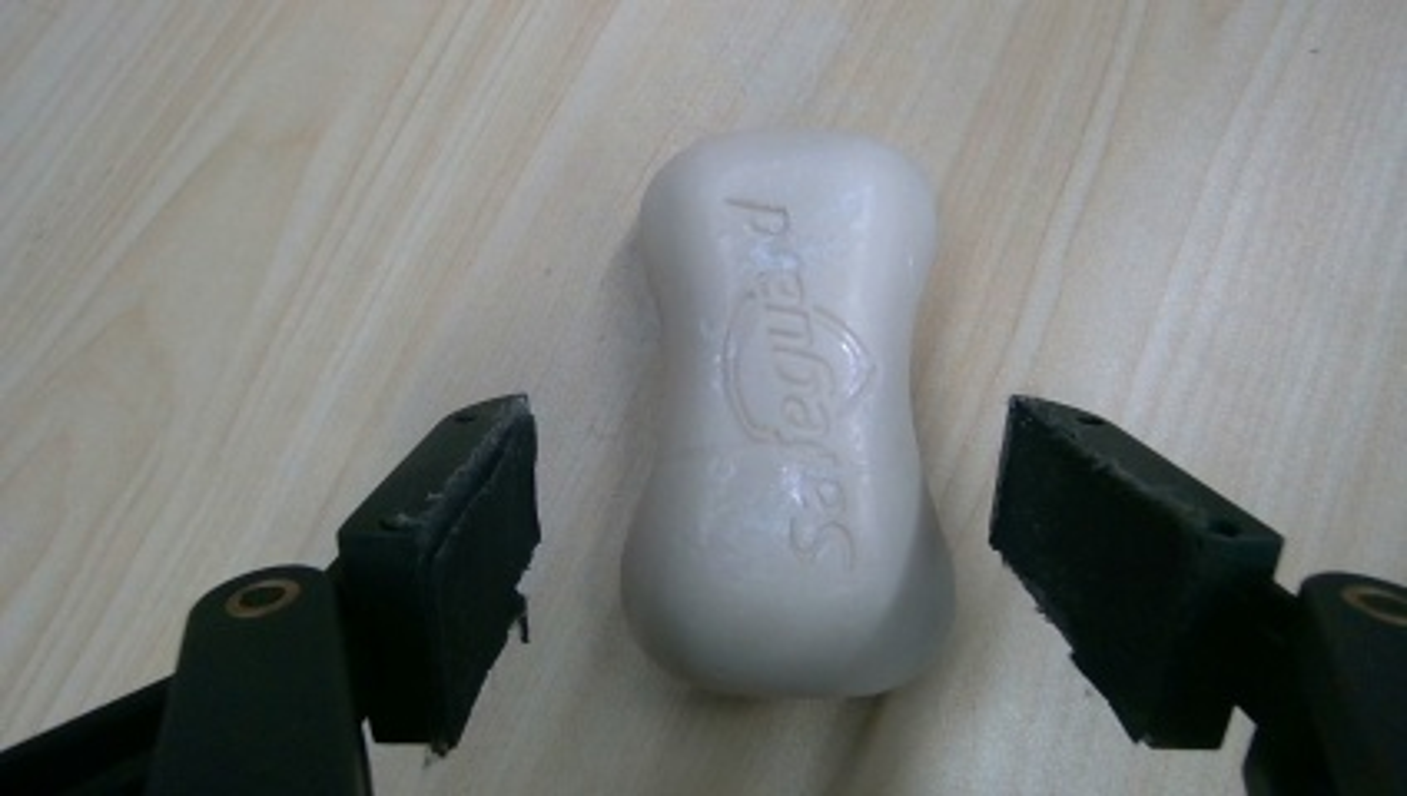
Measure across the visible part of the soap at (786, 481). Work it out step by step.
True size ≈ 8.8 cm
Opposite edges: (786, 131), (786, 694)
Size in pixels = 694 - 131 = 563 px
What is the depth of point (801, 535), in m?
0.100
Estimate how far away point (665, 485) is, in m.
0.106
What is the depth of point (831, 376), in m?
0.106
